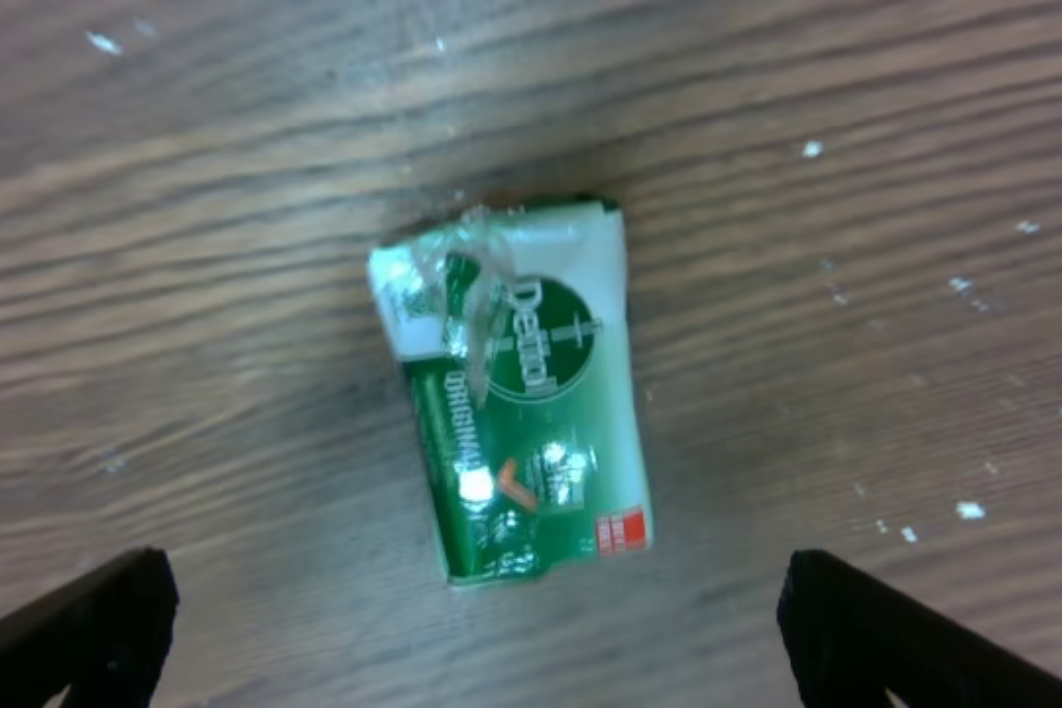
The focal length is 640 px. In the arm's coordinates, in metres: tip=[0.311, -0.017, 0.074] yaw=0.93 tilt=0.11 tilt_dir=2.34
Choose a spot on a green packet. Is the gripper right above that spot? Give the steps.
Green packet: pixel (502, 288)
Spot straight below the gripper: (465, 431)
Error right in the image ≈ 0.009 m
Error up in the image ≈ 0.033 m
Image right, in the arm's axes = (cos(yaw), sin(yaw)) = (cos(0.93), sin(0.93)) = (0.598, 0.802)
Image up, in the arm's axes = (-sin(yaw), cos(yaw)) = (-0.802, 0.598)
Move = error right · image right + error up · image up = 0.009 · (0.598, 0.802) + 0.033 · (-0.802, 0.598) = (-0.021, 0.027) m
New position = tip + move = (0.311, -0.017) + (-0.021, 0.027) = (0.290, 0.010) m
Distance to move = √((-0.021)² + 0.027²) = 0.034 m
Lined up (within 0.02 m)? 0.034 ≥ 0.02, so no
